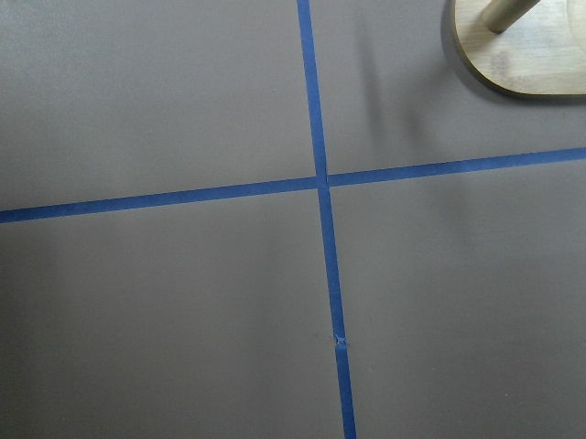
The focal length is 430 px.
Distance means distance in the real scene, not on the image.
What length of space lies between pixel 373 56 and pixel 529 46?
12.6cm

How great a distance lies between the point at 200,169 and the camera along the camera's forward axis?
351 mm

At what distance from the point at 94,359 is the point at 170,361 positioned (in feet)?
0.207

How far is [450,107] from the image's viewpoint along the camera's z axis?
0.352 m

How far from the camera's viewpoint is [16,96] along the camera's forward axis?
349mm

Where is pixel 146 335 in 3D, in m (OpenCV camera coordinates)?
(-0.121, 0.094, 0.353)

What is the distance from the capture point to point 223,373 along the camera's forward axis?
1.162 ft

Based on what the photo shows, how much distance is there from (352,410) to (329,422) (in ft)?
0.071

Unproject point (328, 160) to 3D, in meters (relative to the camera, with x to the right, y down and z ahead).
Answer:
(0.029, -0.051, 0.352)

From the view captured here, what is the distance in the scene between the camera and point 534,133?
352 millimetres

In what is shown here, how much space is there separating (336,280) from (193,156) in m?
0.156

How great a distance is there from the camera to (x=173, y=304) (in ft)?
1.157

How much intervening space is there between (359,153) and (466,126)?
0.091 m

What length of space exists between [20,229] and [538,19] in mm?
456

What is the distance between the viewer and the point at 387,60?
35.1cm

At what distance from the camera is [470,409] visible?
0.356m

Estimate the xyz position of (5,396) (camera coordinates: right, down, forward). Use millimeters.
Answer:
(-240, 146, 353)

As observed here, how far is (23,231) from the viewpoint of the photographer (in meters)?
0.351
